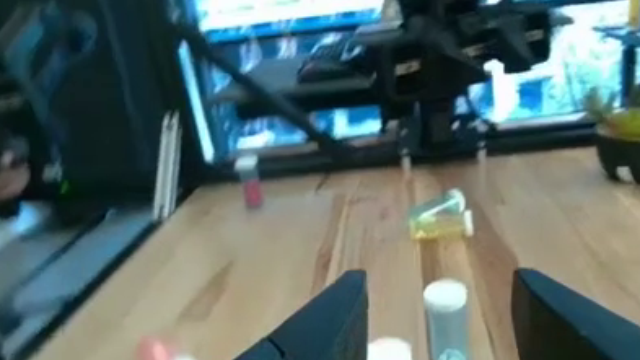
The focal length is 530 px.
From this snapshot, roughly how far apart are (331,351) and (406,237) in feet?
1.587

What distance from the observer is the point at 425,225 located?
542 millimetres

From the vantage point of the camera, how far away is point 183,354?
16.57 inches

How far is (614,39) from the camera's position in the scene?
246.9 cm

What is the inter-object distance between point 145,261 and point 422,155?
38.3cm

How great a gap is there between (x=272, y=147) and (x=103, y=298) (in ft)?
1.236

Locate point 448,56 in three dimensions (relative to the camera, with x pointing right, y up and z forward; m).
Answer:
(0.129, 0.123, 0.516)

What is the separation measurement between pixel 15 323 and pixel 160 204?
28.0cm

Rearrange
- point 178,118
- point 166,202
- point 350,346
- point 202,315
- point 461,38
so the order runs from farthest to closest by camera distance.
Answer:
1. point 178,118
2. point 166,202
3. point 461,38
4. point 202,315
5. point 350,346

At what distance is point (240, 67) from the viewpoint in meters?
0.751

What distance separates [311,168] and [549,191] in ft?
1.121

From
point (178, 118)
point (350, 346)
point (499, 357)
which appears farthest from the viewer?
point (178, 118)

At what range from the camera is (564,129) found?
2.430 ft

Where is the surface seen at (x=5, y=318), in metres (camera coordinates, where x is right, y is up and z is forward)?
(-0.245, -0.110, 0.451)

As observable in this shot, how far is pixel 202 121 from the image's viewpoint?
2.614ft

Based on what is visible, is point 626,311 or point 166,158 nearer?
point 626,311

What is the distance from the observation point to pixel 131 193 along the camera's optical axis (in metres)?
0.834

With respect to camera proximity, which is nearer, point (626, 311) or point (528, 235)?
point (626, 311)

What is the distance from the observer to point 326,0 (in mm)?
2606

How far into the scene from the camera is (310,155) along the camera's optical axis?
2.642 ft

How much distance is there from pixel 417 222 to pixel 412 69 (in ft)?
0.520

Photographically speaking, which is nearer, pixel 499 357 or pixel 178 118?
pixel 499 357

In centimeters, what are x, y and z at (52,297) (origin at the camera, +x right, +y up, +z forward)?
(-25.5, -11.5, 54.9)
